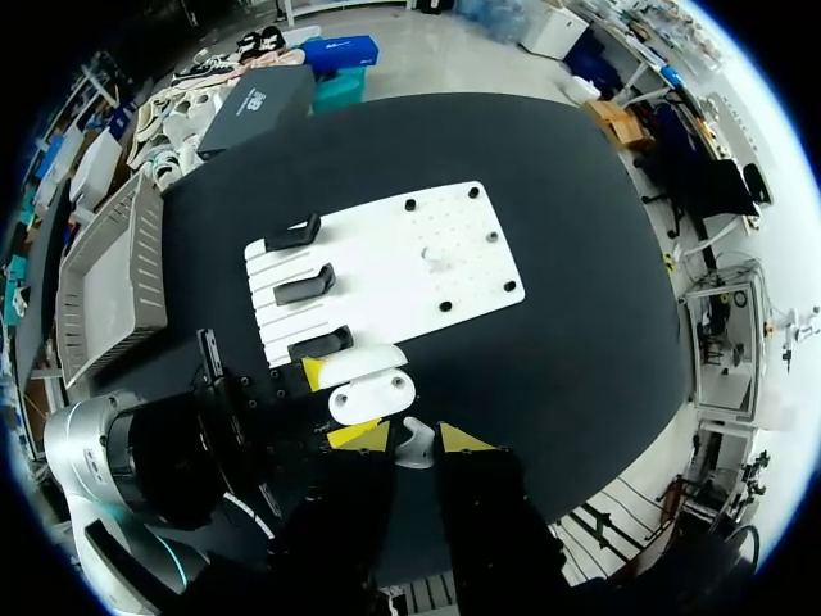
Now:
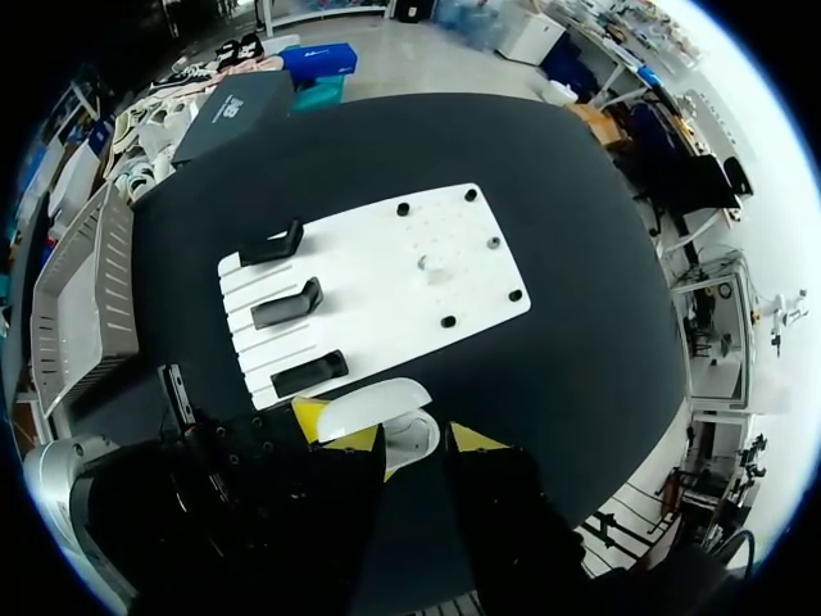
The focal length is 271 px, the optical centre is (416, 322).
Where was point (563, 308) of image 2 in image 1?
[558, 301]
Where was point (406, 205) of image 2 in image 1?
[413, 202]
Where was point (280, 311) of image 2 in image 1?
[298, 291]
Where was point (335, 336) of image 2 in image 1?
[345, 314]
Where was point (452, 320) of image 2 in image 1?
[448, 305]
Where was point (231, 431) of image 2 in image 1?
[252, 381]
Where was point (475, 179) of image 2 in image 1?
[480, 177]
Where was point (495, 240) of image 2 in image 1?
[494, 235]
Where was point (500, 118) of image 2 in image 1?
[510, 118]
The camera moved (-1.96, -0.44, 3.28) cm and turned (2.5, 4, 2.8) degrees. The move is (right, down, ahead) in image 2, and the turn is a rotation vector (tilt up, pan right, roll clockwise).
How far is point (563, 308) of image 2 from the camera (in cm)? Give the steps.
Same point in image 1: (558, 301)
Lens distortion: too large to triangulate
Depth by eye ≈ 29.4 cm
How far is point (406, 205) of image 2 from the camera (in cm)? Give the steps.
Same point in image 1: (413, 202)
Lens distortion: too large to triangulate
Depth by eye ≈ 25.0 cm
